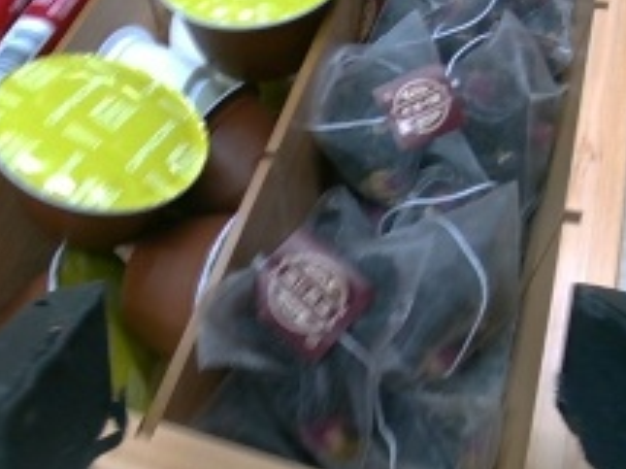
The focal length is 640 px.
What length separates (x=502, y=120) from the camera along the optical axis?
17.6 centimetres

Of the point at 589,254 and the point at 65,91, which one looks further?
the point at 65,91

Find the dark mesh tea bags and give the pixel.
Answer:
[368,316]

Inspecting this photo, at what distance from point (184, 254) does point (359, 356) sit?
52 millimetres

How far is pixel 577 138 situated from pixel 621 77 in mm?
24

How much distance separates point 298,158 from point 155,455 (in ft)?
0.28

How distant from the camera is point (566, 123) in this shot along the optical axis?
0.17 meters

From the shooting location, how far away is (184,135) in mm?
165

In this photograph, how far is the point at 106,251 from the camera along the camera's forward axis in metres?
0.17

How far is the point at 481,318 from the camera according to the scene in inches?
6.04

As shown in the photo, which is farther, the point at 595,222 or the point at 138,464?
the point at 595,222

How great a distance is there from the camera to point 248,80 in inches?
7.36

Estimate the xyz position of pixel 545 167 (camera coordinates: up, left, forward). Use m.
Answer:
(0.018, -0.064, 0.181)

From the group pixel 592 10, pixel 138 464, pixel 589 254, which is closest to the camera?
pixel 138 464

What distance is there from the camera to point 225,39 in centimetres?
17.0

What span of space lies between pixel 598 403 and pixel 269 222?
0.301ft

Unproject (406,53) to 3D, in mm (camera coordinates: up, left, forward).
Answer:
(51, -26, 186)

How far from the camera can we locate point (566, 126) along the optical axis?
16.8 cm
